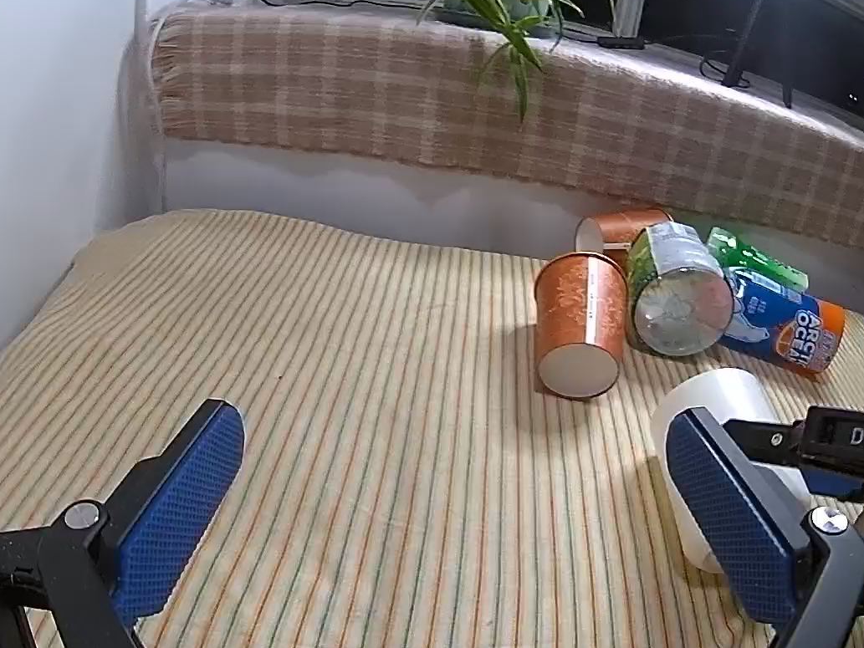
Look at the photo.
If something struck the orange patterned cup located at (x=580, y=290) on its left as seen in the photo, would the orange patterned cup located at (x=580, y=290) move toward the middle or the edge of the frame?
[a] the edge [b] the middle
[a]
Panning which way, left or right, would carry the orange patterned cup located at (x=580, y=290) out of view before it ever reaches the centre?
[a] right [b] left
[b]
With scissors working down from the picture's top, which of the orange patterned cup located at (x=580, y=290) or the plain white cup located at (x=729, y=392) do they reach first?
[a] the orange patterned cup [b] the plain white cup
[a]
